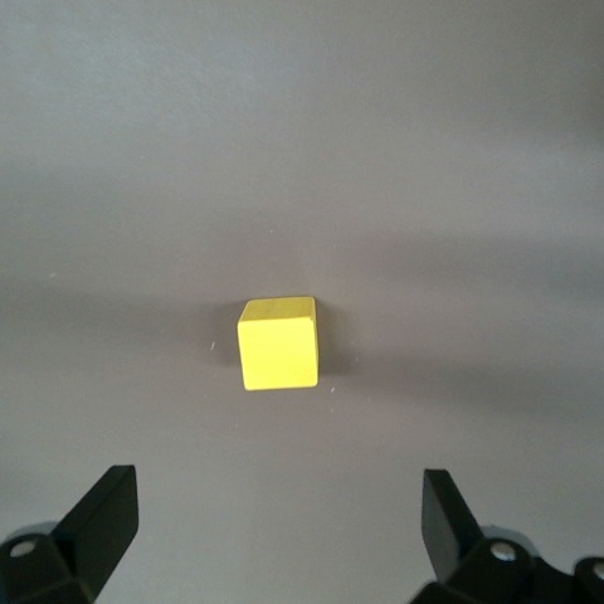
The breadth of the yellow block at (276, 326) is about 50 mm.
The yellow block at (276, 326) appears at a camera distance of 314 mm.
